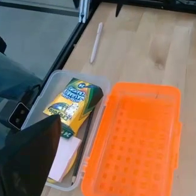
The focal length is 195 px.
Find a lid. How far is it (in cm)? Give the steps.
Pixel: (134, 138)
Opposite edges: (95, 139), (179, 146)
Apparent span = √((179 - 95)² + (146 - 139)²) = 84 px
Real span ≈ 14.4 cm
Depth = focal length × real span / apparent span = 195 × 14.4 / 84 = 33.4 cm
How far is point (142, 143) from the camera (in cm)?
35.6
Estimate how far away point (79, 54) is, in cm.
49.9
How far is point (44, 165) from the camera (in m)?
0.084
